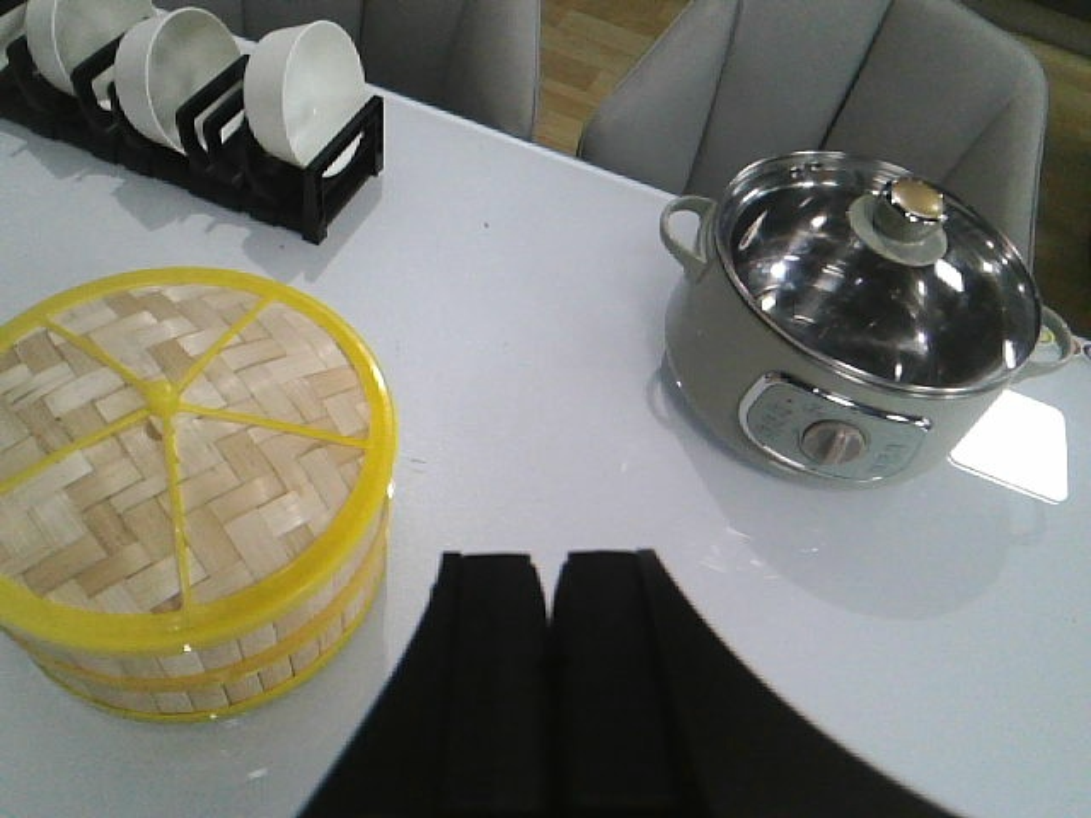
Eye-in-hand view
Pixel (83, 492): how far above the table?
About 154 millimeters.
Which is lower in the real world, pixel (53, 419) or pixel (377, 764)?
Pixel (53, 419).
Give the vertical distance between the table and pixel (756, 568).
About 0 millimeters.
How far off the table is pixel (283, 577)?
About 137 millimeters.
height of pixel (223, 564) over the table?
About 142 millimeters.
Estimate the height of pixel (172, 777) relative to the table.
About 0 millimeters.
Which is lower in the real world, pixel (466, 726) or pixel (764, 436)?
Pixel (764, 436).
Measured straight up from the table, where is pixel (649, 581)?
About 427 millimeters.
